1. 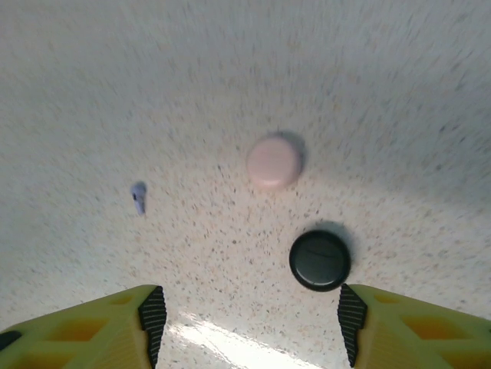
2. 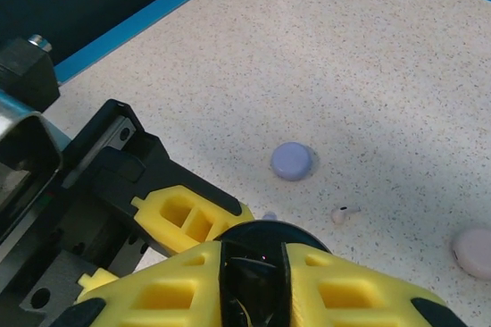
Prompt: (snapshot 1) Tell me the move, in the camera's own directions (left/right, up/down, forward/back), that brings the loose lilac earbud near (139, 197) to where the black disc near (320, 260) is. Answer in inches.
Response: 6.7 right, 1.9 down and 3.2 back

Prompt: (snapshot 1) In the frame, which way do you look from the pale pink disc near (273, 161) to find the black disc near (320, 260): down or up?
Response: down

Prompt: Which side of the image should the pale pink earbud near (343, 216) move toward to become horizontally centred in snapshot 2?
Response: left

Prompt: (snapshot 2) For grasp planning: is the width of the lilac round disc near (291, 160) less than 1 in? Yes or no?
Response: no

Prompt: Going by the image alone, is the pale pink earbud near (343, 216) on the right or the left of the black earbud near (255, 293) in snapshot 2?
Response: right

